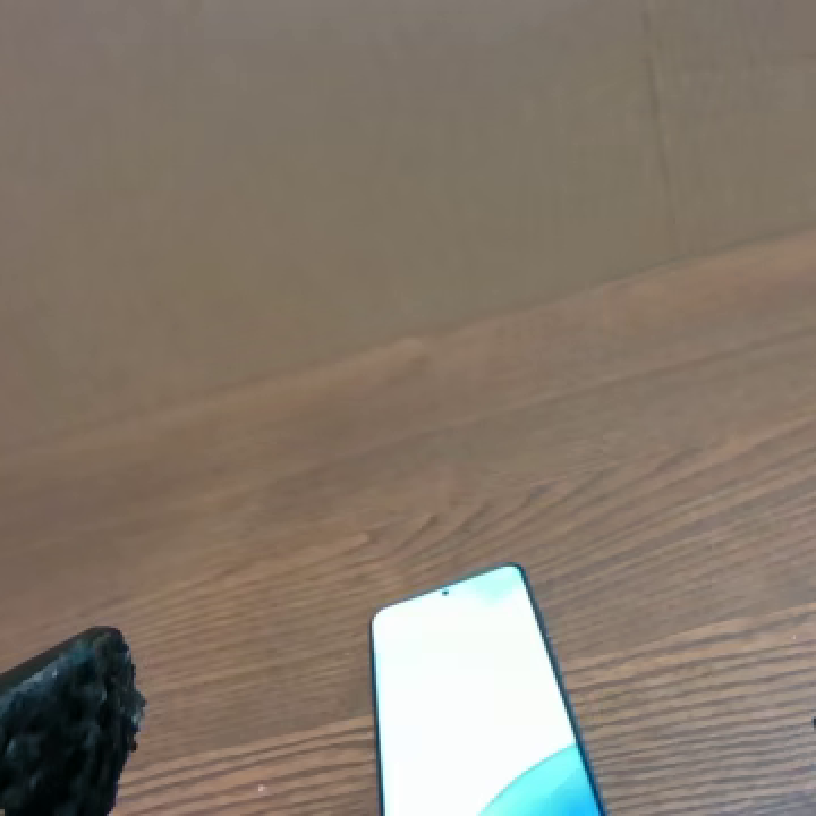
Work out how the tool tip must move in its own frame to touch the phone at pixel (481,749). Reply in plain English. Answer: About 0 centimetres left, 16 centimetres down and 11 centimetres forward.
